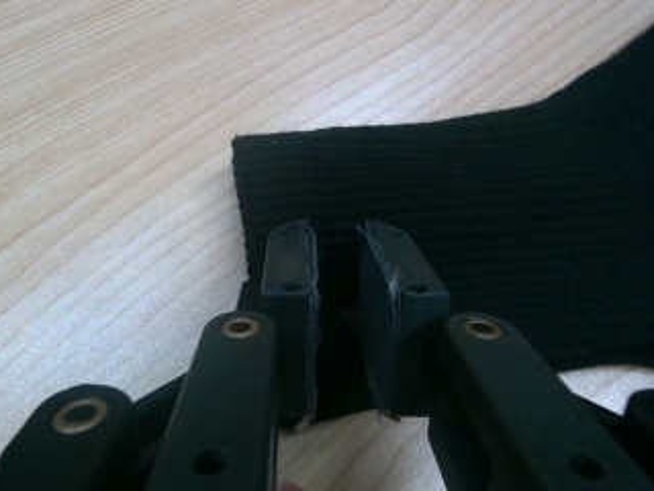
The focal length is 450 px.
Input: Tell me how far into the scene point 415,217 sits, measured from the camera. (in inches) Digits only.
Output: 4.4
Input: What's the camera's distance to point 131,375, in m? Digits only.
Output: 0.108
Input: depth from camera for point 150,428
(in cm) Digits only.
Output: 6.1
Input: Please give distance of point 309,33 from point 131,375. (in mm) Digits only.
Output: 130
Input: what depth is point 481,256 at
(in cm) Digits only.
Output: 10.8
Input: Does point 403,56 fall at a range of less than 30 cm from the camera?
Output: Yes.
